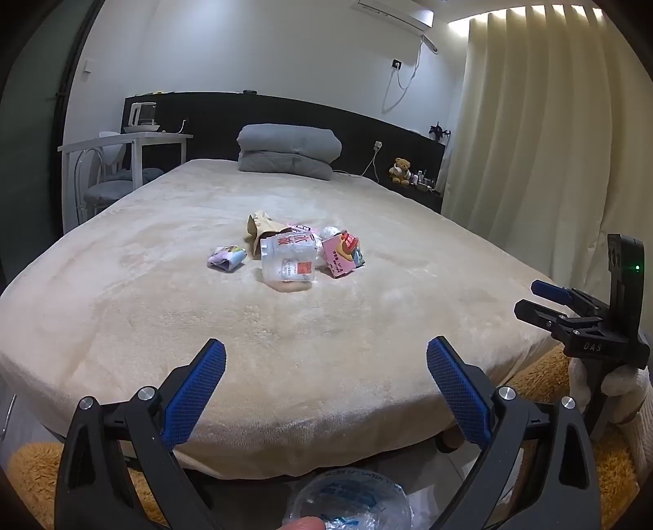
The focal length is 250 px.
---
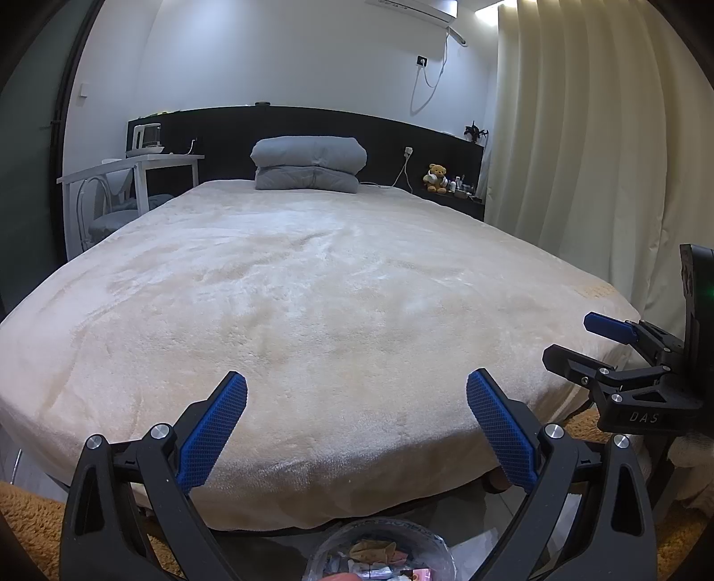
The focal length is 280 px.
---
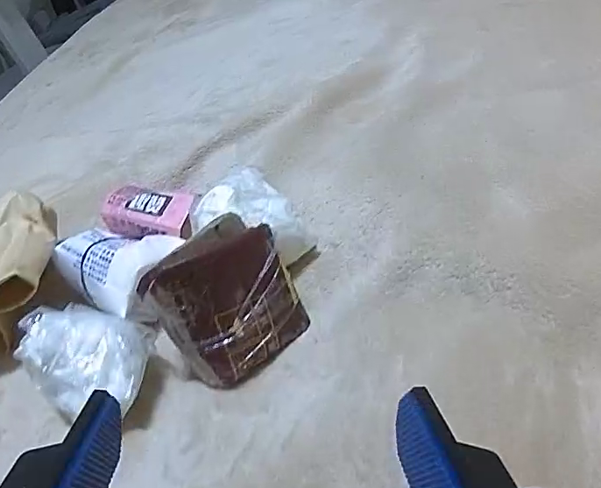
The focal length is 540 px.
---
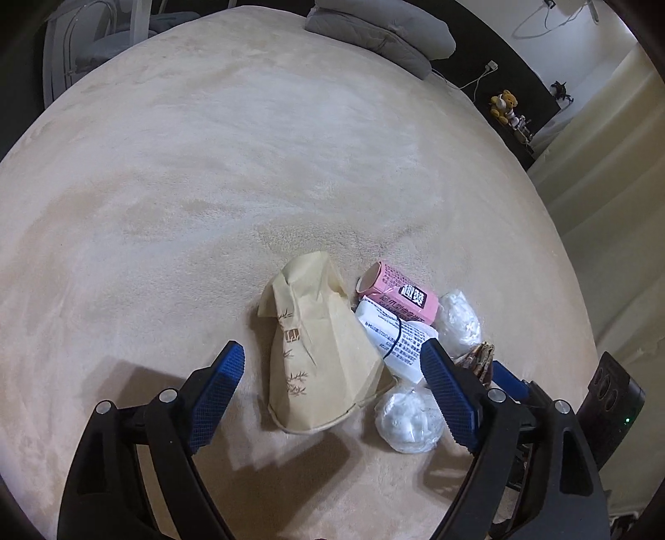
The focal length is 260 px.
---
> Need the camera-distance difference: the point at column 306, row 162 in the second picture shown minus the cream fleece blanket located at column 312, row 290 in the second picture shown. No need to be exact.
~1.1 m
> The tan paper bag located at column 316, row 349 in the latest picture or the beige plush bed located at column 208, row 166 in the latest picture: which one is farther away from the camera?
The beige plush bed
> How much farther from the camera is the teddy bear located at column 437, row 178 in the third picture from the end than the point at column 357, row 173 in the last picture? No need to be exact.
1.8 m
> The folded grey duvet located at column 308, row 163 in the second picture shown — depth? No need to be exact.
~1.4 m
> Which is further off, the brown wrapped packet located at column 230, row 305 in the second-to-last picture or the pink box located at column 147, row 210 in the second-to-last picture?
The pink box
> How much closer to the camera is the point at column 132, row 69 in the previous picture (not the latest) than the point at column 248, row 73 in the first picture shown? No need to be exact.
0.9 m
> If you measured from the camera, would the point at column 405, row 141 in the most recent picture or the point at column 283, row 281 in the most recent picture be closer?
The point at column 283, row 281 in the most recent picture
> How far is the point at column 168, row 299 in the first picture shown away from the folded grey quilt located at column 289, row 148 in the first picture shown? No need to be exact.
~1.5 m
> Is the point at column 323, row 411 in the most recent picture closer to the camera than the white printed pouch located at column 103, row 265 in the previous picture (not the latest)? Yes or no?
Yes
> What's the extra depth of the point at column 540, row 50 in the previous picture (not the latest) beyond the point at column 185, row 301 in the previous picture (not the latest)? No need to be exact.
~0.1 m
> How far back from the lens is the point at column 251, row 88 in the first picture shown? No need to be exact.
~1.6 m
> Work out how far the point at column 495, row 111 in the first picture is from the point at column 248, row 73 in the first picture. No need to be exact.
~2.1 m
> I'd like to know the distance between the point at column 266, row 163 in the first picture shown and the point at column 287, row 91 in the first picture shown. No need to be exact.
~0.8 m
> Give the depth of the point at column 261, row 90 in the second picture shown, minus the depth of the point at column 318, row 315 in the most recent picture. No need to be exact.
1.4 m
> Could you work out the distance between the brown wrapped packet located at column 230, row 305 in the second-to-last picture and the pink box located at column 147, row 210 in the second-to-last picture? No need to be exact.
~0.1 m
